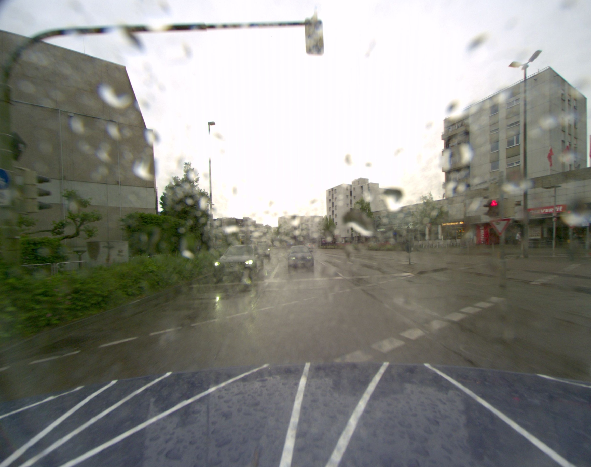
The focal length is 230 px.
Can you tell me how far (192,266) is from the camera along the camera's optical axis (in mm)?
11301

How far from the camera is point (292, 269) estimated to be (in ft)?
48.3

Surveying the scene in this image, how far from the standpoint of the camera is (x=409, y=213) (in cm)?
4418

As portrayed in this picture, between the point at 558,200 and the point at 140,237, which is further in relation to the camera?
the point at 558,200

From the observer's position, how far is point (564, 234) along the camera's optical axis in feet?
88.2

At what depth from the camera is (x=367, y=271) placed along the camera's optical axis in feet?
40.3

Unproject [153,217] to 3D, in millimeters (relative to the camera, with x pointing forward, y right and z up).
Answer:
(17119, -9940, 1056)

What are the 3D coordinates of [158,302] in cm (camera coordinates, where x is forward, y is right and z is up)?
(748, -428, -218)

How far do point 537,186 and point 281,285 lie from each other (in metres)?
33.0

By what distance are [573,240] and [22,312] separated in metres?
42.2

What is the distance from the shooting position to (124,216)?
1857cm

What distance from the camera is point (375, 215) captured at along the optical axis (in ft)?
172

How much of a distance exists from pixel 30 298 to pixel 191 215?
26531 millimetres

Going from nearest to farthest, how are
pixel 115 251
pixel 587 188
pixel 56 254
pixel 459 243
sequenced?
pixel 115 251
pixel 56 254
pixel 587 188
pixel 459 243

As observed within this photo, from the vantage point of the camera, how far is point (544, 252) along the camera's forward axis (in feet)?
60.1

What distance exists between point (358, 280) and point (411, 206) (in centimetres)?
3993

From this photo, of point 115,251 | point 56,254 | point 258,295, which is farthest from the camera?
point 56,254

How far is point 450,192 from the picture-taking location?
41.9 meters

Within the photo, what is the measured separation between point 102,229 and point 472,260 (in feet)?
86.9

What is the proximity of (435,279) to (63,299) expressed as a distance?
11.4m

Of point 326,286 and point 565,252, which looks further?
point 565,252

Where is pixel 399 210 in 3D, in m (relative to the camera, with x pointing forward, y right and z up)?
(46.27, 21.39, 4.54)

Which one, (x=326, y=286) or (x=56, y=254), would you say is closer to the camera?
(x=326, y=286)
